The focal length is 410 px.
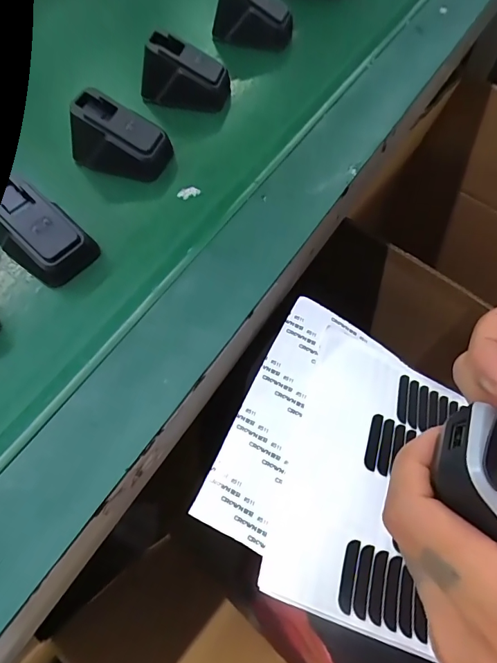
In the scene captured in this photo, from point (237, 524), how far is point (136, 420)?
0.314 ft

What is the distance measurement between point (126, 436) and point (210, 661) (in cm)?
40.3

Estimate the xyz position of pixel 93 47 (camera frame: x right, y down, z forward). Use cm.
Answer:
(-43.5, -79.6, 114.4)

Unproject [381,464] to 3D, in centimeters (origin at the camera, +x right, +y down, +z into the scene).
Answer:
(8.4, 8.5, 26.0)

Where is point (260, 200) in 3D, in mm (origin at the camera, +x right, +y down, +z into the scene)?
(9, -93, 289)

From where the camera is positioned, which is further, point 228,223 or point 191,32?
point 191,32

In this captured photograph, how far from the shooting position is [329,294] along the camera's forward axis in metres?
0.575

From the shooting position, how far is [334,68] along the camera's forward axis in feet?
1.880

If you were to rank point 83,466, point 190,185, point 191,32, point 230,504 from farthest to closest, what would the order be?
point 191,32
point 190,185
point 230,504
point 83,466

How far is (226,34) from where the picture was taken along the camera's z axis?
15.55 inches

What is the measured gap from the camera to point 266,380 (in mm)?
281

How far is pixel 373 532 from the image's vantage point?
0.792ft

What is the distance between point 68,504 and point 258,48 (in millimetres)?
424

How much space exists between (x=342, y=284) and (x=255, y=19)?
31.6 cm

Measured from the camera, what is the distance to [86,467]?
21.0 cm

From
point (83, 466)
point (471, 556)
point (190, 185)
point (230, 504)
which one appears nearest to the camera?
point (471, 556)

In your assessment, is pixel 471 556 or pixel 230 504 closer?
pixel 471 556

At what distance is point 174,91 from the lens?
1.107 ft

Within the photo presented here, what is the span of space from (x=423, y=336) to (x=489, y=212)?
14.91 inches

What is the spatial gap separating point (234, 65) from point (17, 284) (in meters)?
0.318

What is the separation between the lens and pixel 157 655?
455mm

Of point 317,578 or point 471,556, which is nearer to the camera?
point 471,556

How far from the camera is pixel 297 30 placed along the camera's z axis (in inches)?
20.81
